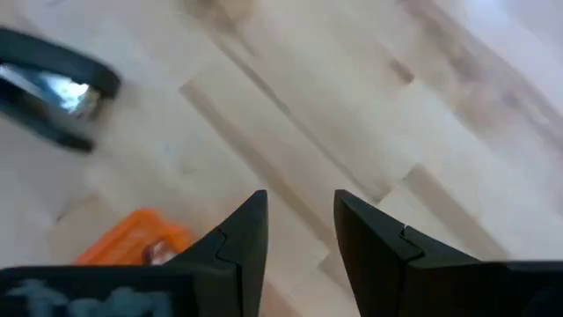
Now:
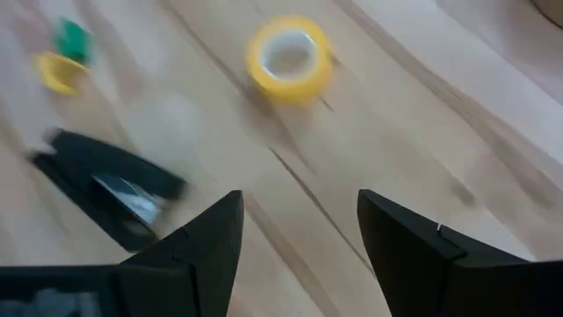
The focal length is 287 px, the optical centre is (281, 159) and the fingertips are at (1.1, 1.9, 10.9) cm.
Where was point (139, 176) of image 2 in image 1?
[59, 63]
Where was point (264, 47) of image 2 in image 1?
out of view
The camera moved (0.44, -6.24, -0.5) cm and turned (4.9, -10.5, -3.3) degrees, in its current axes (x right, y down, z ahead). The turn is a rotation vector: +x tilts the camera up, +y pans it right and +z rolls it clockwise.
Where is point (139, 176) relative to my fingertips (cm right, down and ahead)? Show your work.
Match in image 1: (59, 63)
Lens distortion: small
With the camera's turn undone = (59, 63) rotated by (-4.9, 10.5, 3.3) degrees = (142, 89)
Disparity in y = 89 - 176 = -87 px
Pixels from centre = 89 - 159 = -70 px
Depth = (focal length × move down - pixels from centre × move ahead) / disparity = (287 × (-6.24) - (-70) × (-0.5)) / (-87) = (-1790.88 - 35) / (-87) = -1825.88 / (-87) = 21.0 cm
Right of the camera = (x - centre x) × depth / focal length = (139 - 281) × 21.0 / 287 = -10.4 cm
Down from the camera = (y - centre y) × depth / focal length = (176 - 159) × 21.0 / 287 = 1.2 cm
From the fingertips = (right, down, depth) - fingertips = (-10.4, 1.2, 21.0) - (1.1, 1.9, 10.9) = (-11.5, -0.7, 10.1) cm
Between the fingers? no
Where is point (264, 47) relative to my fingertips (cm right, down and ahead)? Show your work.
Match in image 1: out of view, so can't triangulate
Depth by eye ≈ 21.7 cm
Right of the camera = (x - centre x) × depth / focal length = (264 - 281) × 21.7 / 287 = -1.3 cm
Down from the camera = (y - centre y) × depth / focal length = (47 - 159) × 21.7 / 287 = -8.5 cm
From the fingertips = (right, down, depth) - fingertips = (-1.3, -8.5, 21.7) - (1.1, 1.9, 10.9) = (-2.4, -10.4, 10.8) cm
Between the fingers? no
